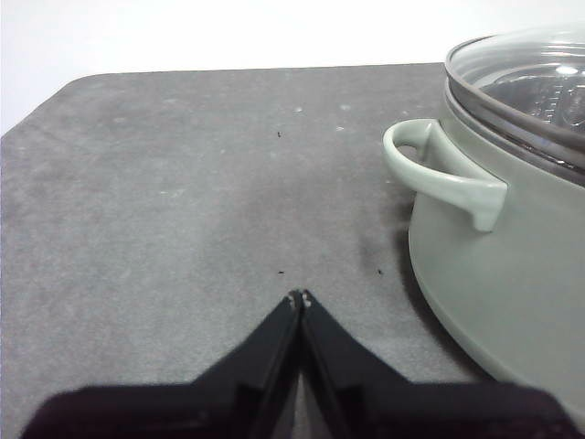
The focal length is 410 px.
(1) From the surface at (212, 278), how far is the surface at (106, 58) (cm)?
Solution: 57.3
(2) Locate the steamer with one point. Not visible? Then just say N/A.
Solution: (512, 274)
